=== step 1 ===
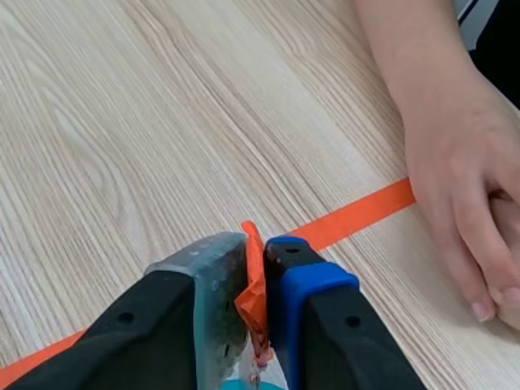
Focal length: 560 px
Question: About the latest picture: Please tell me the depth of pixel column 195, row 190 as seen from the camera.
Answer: About 35.9 cm.

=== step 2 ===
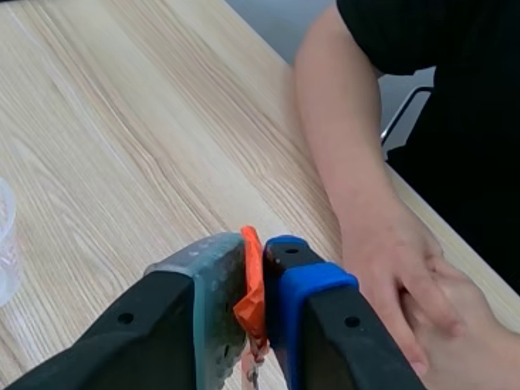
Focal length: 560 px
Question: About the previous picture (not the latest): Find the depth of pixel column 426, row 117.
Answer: About 36.5 cm.

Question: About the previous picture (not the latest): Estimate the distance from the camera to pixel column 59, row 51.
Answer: About 41.6 cm.

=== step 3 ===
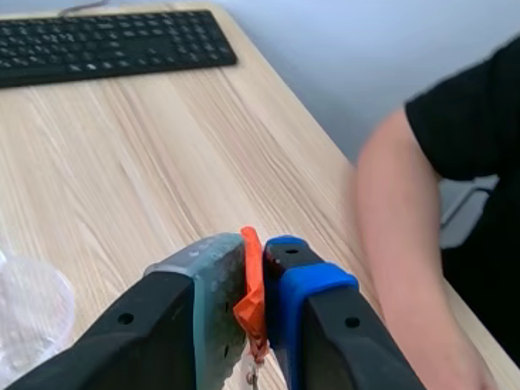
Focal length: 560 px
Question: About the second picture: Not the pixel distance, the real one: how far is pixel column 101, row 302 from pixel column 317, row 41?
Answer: About 35.8 cm.

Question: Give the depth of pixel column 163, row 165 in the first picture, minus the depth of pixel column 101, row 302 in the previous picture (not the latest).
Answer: -8.4 cm.

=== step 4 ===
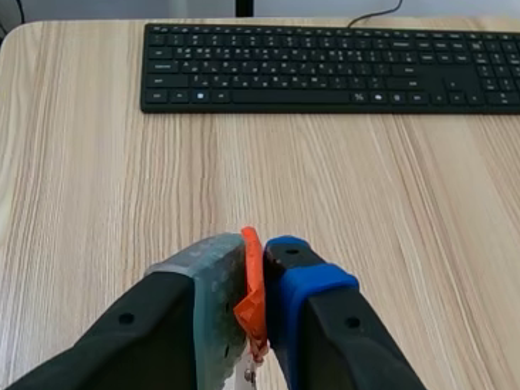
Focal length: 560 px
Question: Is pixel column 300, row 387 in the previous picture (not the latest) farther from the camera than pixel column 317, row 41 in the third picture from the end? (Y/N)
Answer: N.

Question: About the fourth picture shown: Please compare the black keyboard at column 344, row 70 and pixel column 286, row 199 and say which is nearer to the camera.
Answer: Pixel column 286, row 199.

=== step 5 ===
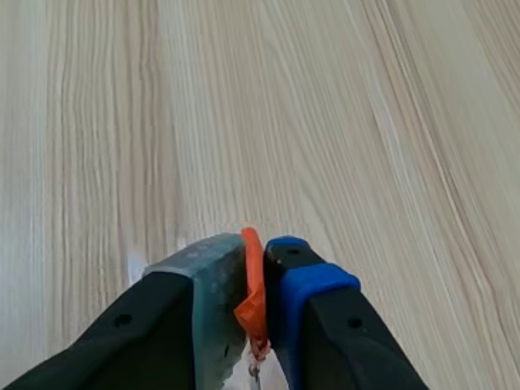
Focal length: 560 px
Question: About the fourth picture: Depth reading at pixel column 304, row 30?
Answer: About 58.9 cm.

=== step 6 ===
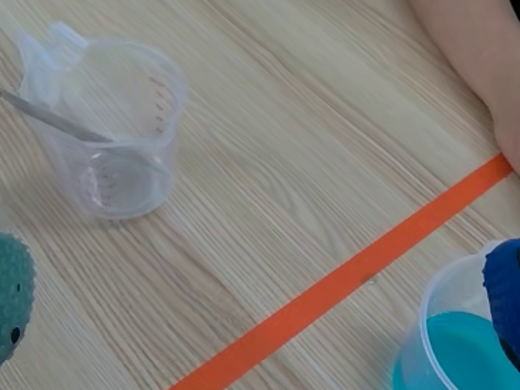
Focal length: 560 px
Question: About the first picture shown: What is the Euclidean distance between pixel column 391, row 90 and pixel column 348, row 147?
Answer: About 5.9 cm.

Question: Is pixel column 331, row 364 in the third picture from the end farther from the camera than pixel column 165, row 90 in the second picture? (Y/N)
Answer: N.

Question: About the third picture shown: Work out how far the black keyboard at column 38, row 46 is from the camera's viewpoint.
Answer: About 70.8 cm.

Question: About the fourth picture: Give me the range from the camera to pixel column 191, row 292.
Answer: About 10.1 cm.

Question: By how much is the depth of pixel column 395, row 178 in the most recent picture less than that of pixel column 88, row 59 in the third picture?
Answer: 27.7 cm.

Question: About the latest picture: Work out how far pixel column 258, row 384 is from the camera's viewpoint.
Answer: About 32.1 cm.

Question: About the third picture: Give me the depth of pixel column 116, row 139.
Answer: About 63.9 cm.

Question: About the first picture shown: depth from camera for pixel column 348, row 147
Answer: About 39.5 cm.

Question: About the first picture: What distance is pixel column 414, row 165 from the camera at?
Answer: About 36.5 cm.

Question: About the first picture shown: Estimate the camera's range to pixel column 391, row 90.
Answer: About 41.4 cm.

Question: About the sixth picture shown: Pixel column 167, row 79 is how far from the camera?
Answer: About 36.5 cm.

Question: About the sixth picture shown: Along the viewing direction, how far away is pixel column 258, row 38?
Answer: About 52.7 cm.

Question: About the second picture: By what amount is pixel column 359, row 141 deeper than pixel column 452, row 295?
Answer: About 12.4 cm.

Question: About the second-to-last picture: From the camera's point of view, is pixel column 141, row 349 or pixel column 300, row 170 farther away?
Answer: Pixel column 300, row 170.

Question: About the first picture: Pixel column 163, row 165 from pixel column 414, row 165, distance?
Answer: About 16.3 cm.

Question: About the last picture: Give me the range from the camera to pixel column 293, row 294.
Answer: About 36.2 cm.

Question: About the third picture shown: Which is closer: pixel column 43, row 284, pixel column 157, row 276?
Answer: Pixel column 157, row 276.

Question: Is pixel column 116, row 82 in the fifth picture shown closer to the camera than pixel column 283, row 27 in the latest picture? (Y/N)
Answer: Y.

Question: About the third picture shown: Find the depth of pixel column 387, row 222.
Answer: About 54.6 cm.

